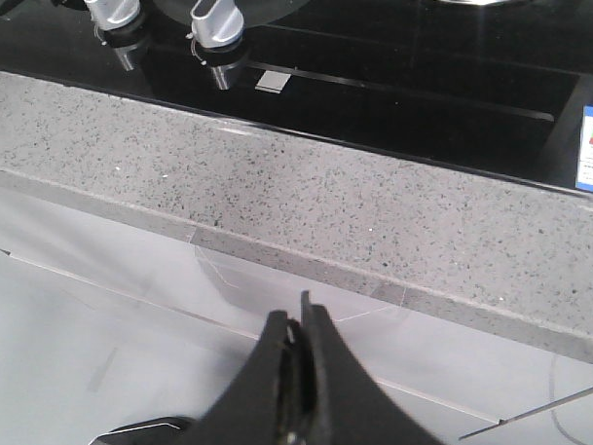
Operator: Say which is more distant from the camera: the spot at pixel (526,237) or the spot at pixel (345,393).
Robot: spot at pixel (526,237)
Operator: Say which is more distant from the camera: the spot at pixel (250,115) or the spot at pixel (419,249).
Robot: spot at pixel (250,115)
Operator: Say which is more distant from the camera: the spot at pixel (172,72) or the spot at pixel (318,291).
Robot: spot at pixel (172,72)
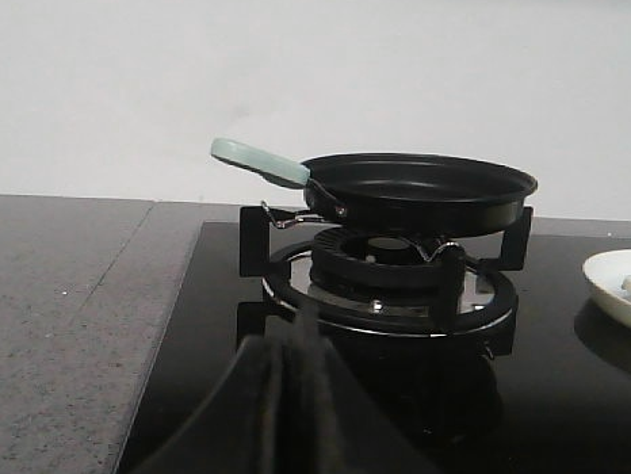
Operator: Say which is more distant from the camera: the spot at pixel (332,390) or the spot at pixel (303,91).
Robot: spot at pixel (303,91)
Operator: Say which is more distant from the camera: the spot at pixel (271,332) or the spot at pixel (573,94).
Robot: spot at pixel (573,94)
Operator: Say which is more distant from the camera: the spot at pixel (577,229) or the spot at pixel (396,211).
Robot: spot at pixel (577,229)
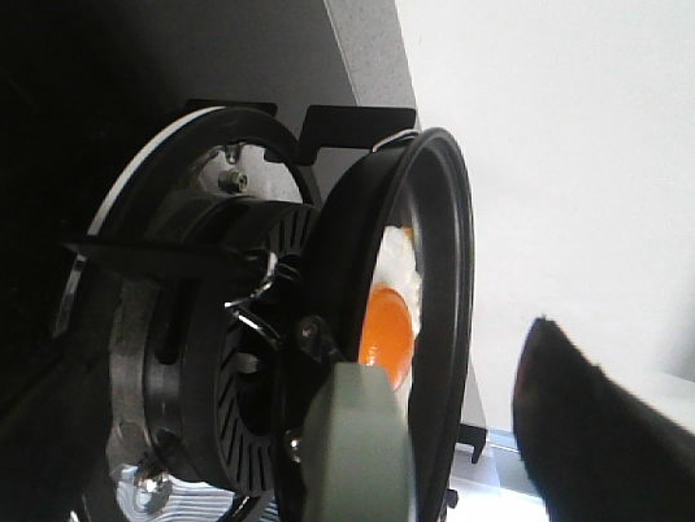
Operator: Say which is more distant from the camera: the spot at pixel (578,113) or the spot at pixel (137,200).
Robot: spot at pixel (578,113)
Operator: Say which is more distant from the camera: the spot at pixel (160,172) or the spot at pixel (535,155).
Robot: spot at pixel (535,155)
